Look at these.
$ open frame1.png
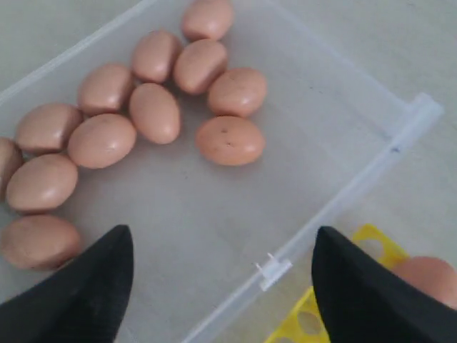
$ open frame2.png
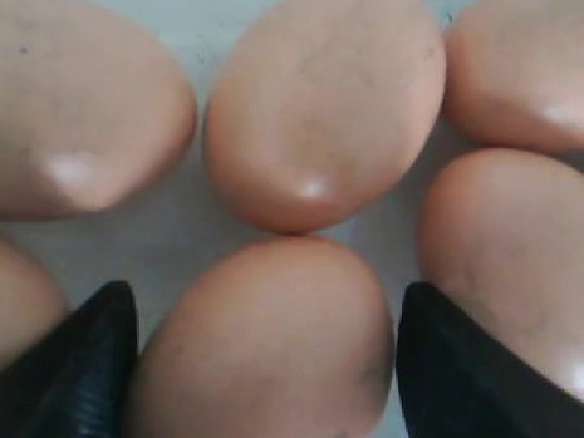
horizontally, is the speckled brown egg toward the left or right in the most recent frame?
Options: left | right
right
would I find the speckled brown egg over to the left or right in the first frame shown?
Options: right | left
left
